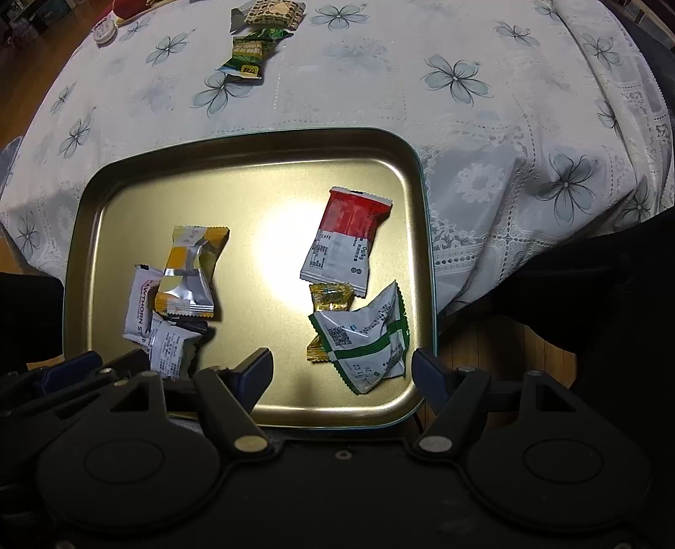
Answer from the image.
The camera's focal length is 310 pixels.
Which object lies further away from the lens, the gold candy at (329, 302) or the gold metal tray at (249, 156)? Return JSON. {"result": "gold metal tray"}
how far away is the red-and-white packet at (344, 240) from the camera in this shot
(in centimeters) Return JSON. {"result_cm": 21.9}
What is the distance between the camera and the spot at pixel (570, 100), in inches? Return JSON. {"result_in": 10.4}
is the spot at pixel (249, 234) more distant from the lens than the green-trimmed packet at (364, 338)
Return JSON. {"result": true}
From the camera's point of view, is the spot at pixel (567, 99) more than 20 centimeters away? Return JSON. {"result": true}
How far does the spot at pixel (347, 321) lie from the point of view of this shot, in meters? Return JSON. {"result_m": 0.183}
